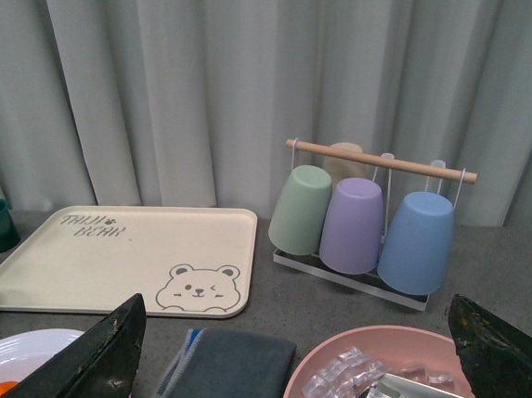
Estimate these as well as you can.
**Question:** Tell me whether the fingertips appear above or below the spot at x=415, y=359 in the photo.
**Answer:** Above

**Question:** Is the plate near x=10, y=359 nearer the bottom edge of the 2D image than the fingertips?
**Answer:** Yes

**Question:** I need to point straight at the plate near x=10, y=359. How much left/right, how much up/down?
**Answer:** Left 27.7 cm, down 25.8 cm

